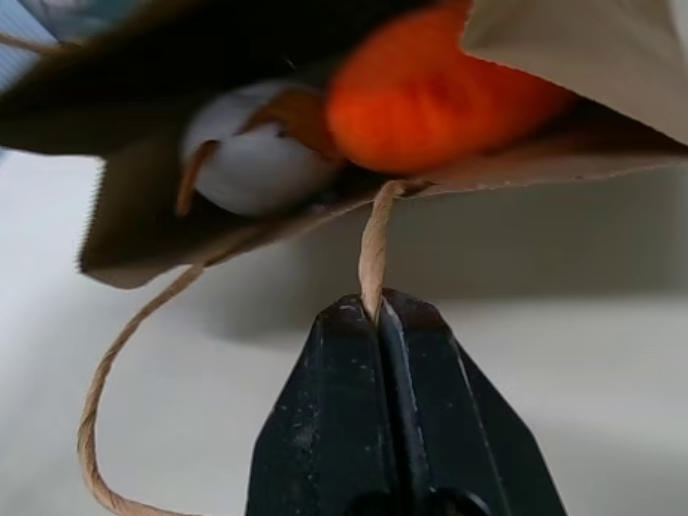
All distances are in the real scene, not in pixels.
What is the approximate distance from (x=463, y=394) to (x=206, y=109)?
0.570 ft

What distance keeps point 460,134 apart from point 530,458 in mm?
125

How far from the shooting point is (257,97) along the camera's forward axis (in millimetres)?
207

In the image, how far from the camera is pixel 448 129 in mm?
174

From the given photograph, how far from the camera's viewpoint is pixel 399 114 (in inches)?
6.94

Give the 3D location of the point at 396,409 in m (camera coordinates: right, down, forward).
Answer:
(0.006, 0.018, 0.071)

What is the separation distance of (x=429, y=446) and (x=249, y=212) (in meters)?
0.161

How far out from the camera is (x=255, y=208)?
212 millimetres

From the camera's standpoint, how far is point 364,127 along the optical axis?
0.181 metres

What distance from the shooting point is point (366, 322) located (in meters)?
0.082

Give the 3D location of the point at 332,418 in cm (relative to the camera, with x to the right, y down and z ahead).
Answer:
(-0.1, 1.8, 6.6)

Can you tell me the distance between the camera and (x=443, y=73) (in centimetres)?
17.3

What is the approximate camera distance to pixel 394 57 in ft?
0.595

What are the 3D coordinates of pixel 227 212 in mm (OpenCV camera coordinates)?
(-44, -17, 219)

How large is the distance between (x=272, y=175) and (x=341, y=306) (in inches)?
4.83

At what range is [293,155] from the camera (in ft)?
0.659
